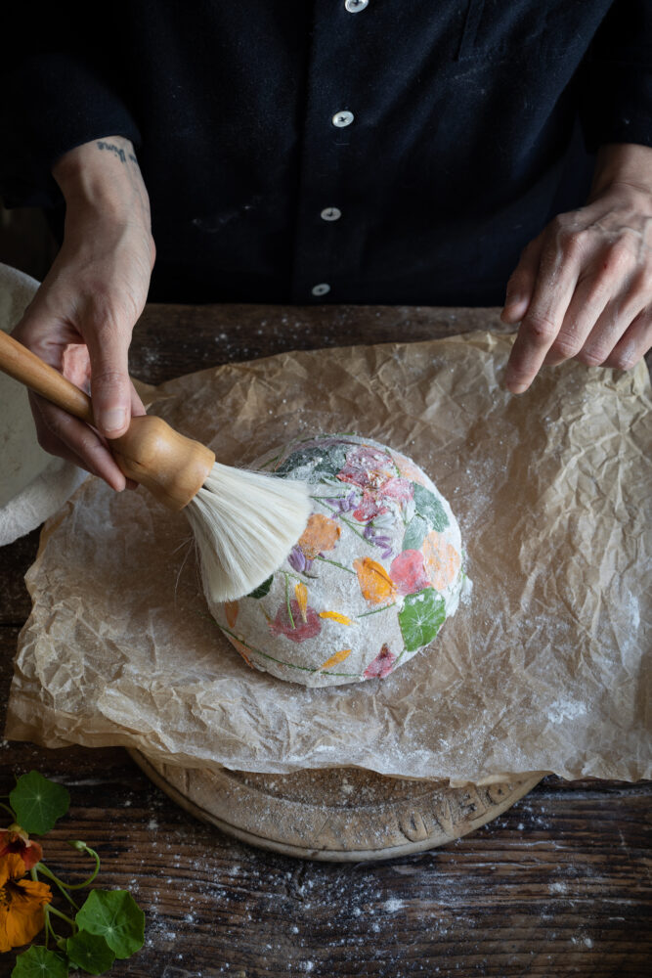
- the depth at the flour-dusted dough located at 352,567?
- Roughly 79.7cm from the viewpoint.
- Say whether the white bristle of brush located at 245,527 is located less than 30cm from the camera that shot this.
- No
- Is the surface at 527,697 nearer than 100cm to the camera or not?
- Yes
